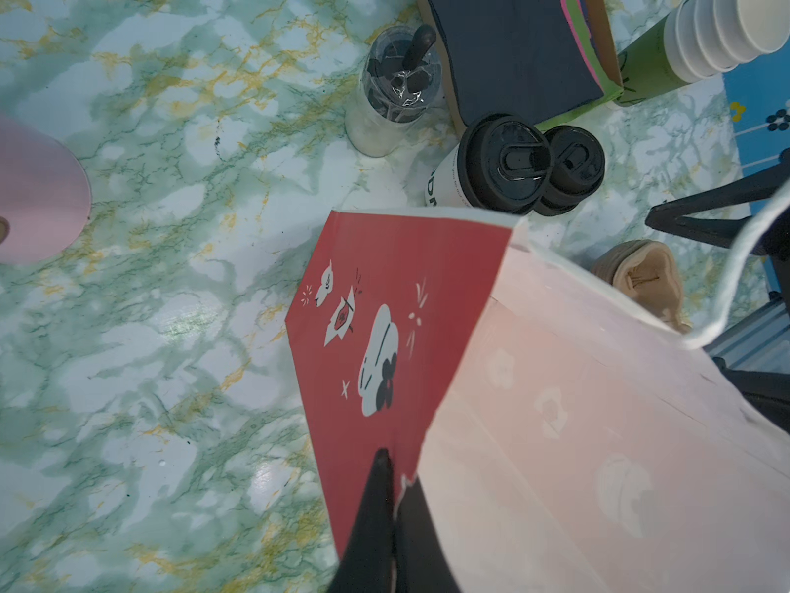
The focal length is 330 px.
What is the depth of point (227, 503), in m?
0.322
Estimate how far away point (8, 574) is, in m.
0.272
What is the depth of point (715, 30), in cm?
33.2
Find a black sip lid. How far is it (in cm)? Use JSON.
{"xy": [503, 147], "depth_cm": 27.6}
